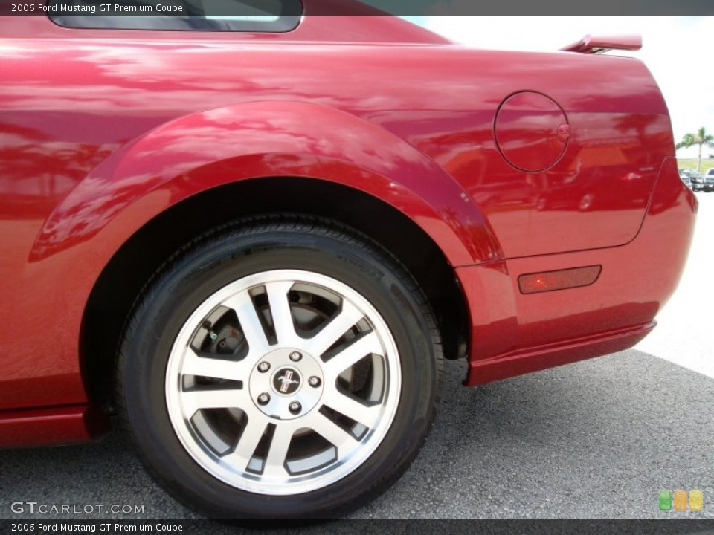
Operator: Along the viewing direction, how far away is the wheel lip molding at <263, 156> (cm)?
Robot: ~133.4 cm
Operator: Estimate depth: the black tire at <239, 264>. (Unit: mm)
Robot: ~1364 mm
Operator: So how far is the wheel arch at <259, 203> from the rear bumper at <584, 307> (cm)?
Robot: ~75.6 cm
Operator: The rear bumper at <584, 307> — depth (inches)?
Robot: ~60.0 in
